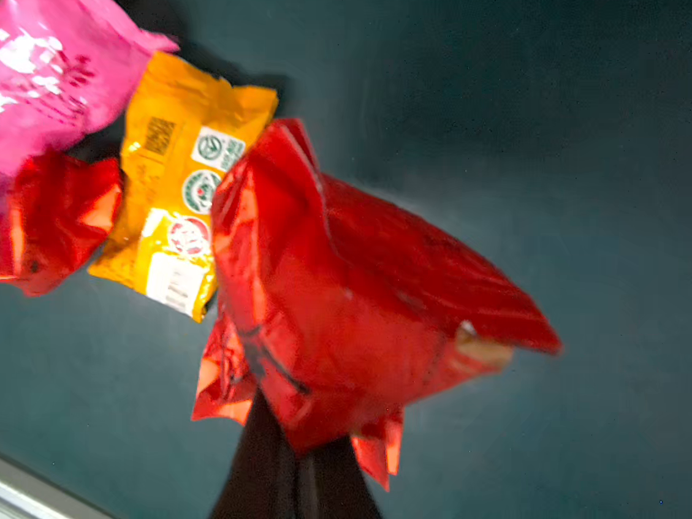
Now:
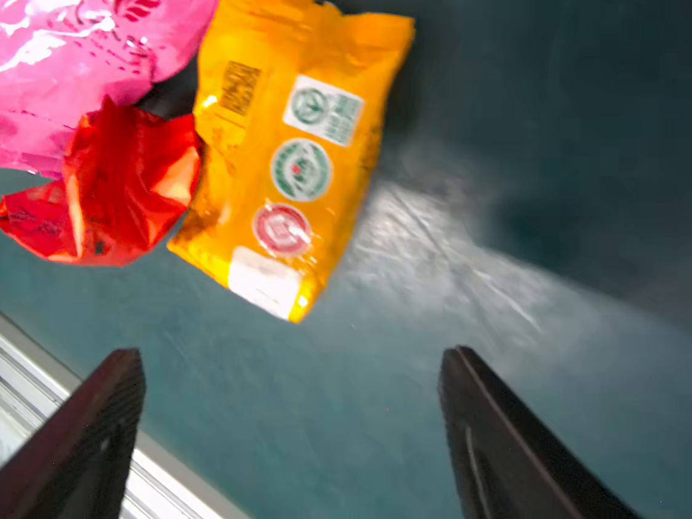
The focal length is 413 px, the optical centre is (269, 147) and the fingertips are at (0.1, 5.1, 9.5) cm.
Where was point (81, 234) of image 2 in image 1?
[20, 255]
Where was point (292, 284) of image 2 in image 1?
[197, 276]
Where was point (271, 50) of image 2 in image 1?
[183, 109]
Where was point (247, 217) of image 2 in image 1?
[164, 229]
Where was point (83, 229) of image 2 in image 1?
[22, 250]
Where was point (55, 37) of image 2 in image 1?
[7, 96]
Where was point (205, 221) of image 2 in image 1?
[123, 245]
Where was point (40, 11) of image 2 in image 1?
out of view
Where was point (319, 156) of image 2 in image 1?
[216, 181]
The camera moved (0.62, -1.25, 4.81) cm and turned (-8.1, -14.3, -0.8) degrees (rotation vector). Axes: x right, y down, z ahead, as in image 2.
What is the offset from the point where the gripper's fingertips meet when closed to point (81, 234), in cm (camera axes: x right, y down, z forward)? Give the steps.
In image 1: (20, 255)
Lens distortion: small
Without the rotation = (20, 255) rotated by (8.1, 14.3, 0.8) degrees = (148, 184)
Shift in x = 148 - 81 = 67 px
Pixels from centre = 148 - 269 = -121 px
Depth = (focal length * move right - pixels from centre * move ahead) / shift = (413 * 0.62 - (-121) * 4.81) / 67 = (256.06 - (-582.01)) / 67 = 838.07 / 67 = 12.5 cm
Right of the camera = (x - centre x) * depth / focal length = (81 - 269) * 12.5 / 413 = -5.7 cm
Down from the camera = (y - centre y) * depth / focal length = (234 - 147) * 12.5 / 413 = 2.6 cm
Offset = (right, down, depth) - fingertips = (-5.7, 2.6, 12.5) - (0.1, 5.1, 9.5) = (-5.8, -2.5, 3.0) cm
Is that point where the fingertips would close? no
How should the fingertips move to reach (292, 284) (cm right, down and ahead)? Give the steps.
In image 1: (197, 276)
Lens distortion: small
Without the rotation = (197, 276) rotated by (8.1, 14.3, 0.8) degrees = (300, 213)
Shift in y = 213 - 284 = -71 px
Pixels from centre = 213 - 147 = 66 px
Depth = (focal length * move down - pixels from centre * move ahead) / shift = (413 * (-1.25) - 66 * 4.81) / (-71) = (-516.25 - 317.46) / (-71) = -833.71 / (-71) = 11.7 cm
Right of the camera: about 0.7 cm
Down from the camera: about 3.6 cm
Offset = (right, down, depth) - fingertips = (0.7, 3.6, 11.7) - (0.1, 5.1, 9.5) = (0.6, -1.5, 2.2) cm
Is that point where the fingertips would close? no
